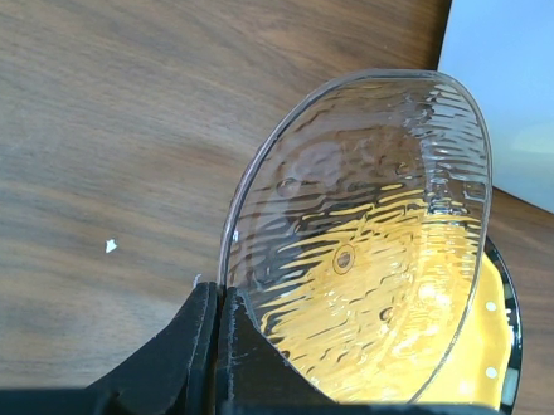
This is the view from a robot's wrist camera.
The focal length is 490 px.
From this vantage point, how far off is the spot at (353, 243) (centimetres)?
18 cm.
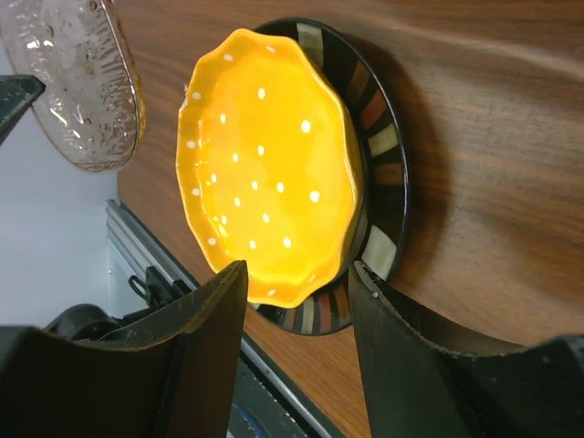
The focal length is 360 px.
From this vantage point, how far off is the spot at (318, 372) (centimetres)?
30 cm.
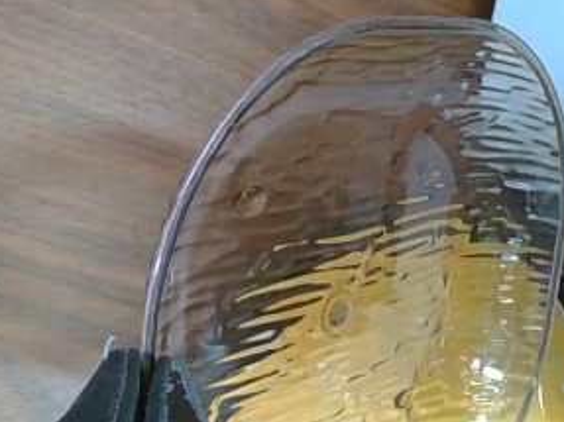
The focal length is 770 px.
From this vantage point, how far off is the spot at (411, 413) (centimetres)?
20 cm.
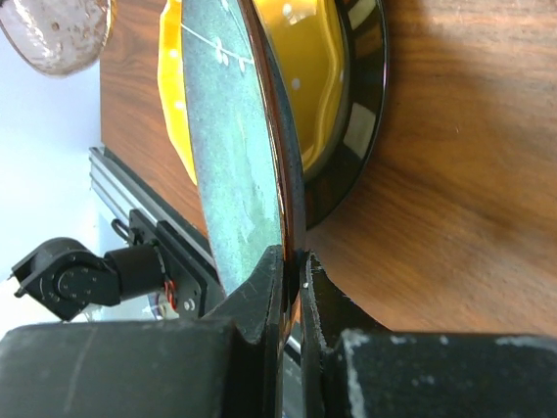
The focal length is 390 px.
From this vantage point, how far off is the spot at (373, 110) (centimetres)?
21 cm.
